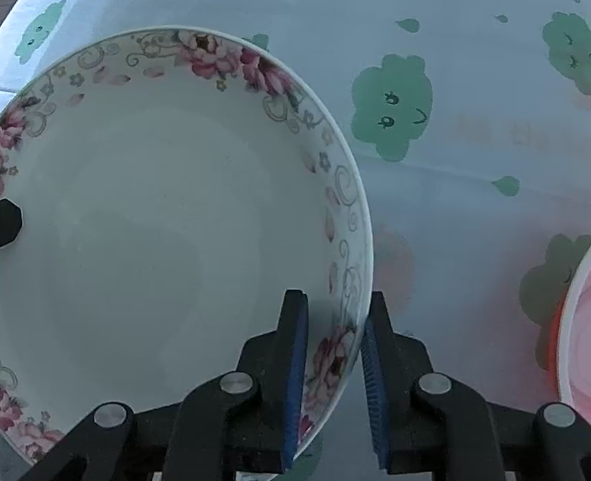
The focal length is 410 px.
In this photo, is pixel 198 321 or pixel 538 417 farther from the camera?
pixel 198 321

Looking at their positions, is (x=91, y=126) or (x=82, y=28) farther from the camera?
(x=82, y=28)

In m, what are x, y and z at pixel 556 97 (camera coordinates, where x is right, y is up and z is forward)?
(0.152, 0.081, 0.195)

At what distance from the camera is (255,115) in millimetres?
146

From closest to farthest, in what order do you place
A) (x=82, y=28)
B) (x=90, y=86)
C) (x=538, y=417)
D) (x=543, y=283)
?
(x=538, y=417) < (x=90, y=86) < (x=543, y=283) < (x=82, y=28)

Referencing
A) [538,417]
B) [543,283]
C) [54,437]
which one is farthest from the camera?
[543,283]

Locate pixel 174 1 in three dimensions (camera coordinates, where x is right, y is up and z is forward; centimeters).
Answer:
(-9.2, 17.0, 25.4)

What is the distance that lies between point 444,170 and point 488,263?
0.051m

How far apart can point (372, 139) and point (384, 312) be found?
0.123 m

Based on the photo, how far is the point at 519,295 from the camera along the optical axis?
177 mm

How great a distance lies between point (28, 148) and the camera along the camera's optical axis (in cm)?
15.5

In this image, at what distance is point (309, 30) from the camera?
22.9 centimetres

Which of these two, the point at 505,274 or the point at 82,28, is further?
the point at 82,28

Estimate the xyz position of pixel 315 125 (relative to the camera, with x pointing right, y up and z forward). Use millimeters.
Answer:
(6, 37, 129)

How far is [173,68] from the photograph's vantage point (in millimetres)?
149

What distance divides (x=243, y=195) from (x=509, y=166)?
0.453 ft

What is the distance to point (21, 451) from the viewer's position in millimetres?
122

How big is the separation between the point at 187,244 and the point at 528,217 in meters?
0.161

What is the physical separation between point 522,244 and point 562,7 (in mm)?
180

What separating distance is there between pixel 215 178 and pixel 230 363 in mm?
68

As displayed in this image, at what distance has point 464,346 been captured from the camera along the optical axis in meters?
0.177

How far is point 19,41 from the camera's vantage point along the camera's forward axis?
27.9 cm

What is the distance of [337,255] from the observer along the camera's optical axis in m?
0.129
